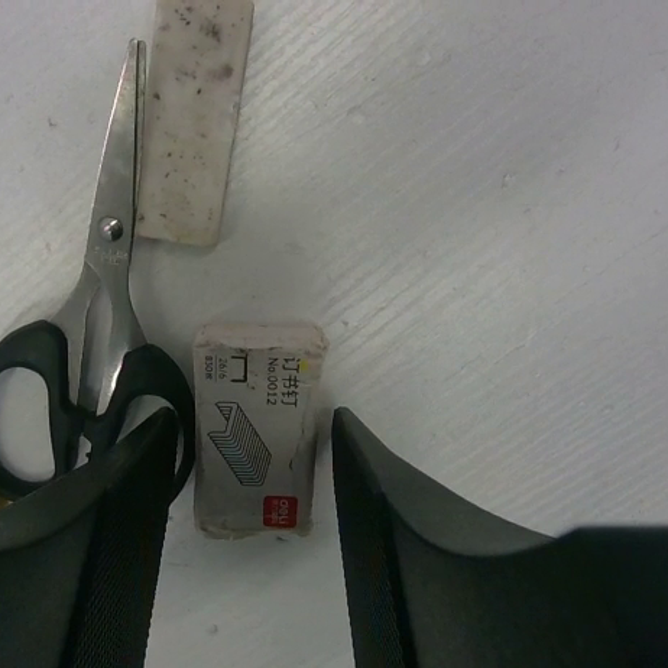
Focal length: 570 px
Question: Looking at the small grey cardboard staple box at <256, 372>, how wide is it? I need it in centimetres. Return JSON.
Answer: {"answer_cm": 2.8}

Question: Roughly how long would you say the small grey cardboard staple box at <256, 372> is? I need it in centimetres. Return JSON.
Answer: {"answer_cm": 5.1}

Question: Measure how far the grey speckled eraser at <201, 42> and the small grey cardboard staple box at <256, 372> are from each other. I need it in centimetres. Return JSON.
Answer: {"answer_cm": 7.3}

